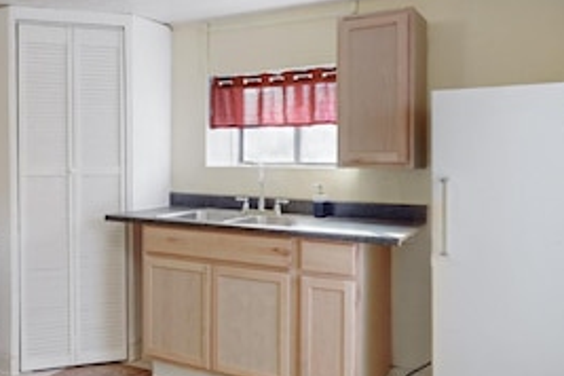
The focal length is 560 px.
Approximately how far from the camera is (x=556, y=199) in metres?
2.51

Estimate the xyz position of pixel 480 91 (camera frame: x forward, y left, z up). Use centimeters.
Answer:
(258, -81, 42)

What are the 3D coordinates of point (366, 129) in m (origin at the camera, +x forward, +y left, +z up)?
(3.14, -0.42, 0.32)

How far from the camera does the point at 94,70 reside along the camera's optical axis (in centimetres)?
352

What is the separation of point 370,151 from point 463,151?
600 mm

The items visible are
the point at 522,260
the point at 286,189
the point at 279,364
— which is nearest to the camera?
the point at 522,260

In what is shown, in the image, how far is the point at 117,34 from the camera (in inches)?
142

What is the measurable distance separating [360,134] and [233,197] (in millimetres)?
1115

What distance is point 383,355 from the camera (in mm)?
3355

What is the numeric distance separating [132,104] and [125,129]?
0.18m

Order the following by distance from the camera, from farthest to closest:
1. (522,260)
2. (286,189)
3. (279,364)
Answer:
(286,189) → (279,364) → (522,260)

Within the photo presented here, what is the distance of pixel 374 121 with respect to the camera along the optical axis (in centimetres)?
311

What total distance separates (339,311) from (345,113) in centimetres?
106

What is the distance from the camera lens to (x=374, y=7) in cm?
348

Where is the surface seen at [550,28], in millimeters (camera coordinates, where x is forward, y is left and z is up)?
(3160, -1329, 831)

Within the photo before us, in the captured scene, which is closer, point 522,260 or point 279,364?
point 522,260

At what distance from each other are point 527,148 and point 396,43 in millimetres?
882

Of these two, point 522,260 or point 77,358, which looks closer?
point 522,260

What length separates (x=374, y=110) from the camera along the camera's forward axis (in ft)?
10.2

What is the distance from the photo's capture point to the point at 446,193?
8.71ft

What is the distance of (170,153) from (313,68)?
1.21m

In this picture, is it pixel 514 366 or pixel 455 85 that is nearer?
pixel 514 366

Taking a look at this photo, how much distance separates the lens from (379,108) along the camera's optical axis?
122 inches
